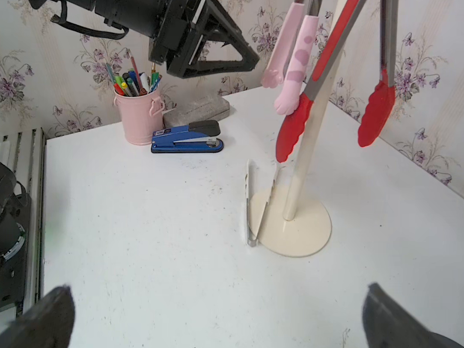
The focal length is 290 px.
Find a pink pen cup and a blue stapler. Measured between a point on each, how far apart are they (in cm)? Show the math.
Pink pen cup: pixel (139, 110), depth ≈ 59.2 cm
Blue stapler: pixel (194, 137), depth ≈ 61.5 cm
Gap across the image ≈ 12.1 cm
Depth gap = 61.5 - 59.2 = 2.3 cm
Total distance = √(gap across the image² + depth gap²) = √(12.1² + 2.3²) = 12.3 cm
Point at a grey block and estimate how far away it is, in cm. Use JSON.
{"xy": [211, 108], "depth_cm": 70.1}
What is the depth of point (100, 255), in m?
0.45
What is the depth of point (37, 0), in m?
0.25
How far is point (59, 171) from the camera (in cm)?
58.2
